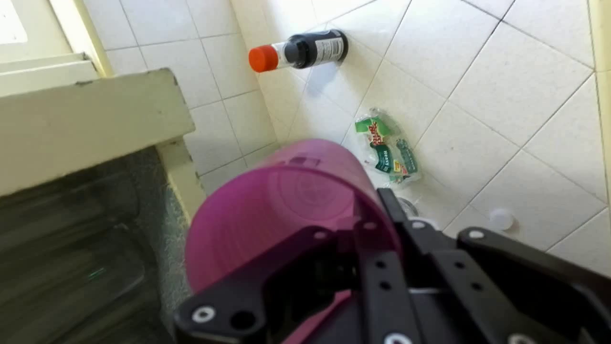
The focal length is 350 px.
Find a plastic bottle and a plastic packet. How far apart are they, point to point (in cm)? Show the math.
Plastic bottle: pixel (310, 49), depth ~ 47.1 cm
Plastic packet: pixel (387, 156), depth ~ 53.1 cm
Difference in the image plane ~ 18.3 cm
Depth difference = 53.1 - 47.1 = 6.0 cm
Straight-line distance = sqrt(difference in the image plane**2 + depth difference**2) = sqrt(18.3**2 + 6.0**2) = 19.3 cm
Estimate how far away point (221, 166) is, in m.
0.65
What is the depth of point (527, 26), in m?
0.38
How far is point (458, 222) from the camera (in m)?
0.52
